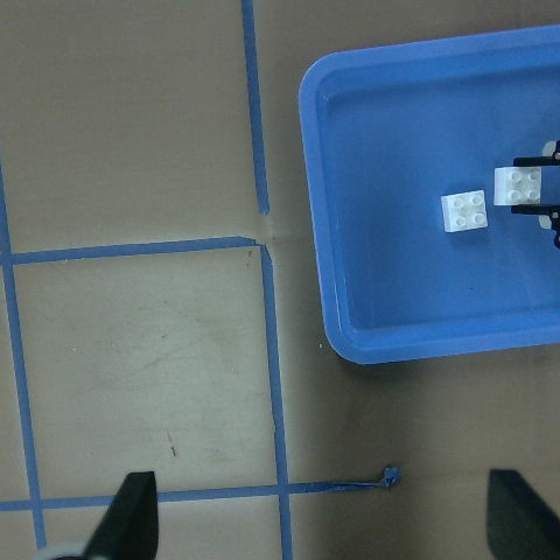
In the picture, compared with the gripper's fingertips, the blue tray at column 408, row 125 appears higher.
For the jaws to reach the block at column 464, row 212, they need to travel 6 inches to the right, 3 inches up and 13 inches forward.
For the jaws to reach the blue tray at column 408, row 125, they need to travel 4 inches to the right, 6 inches up and 14 inches forward.
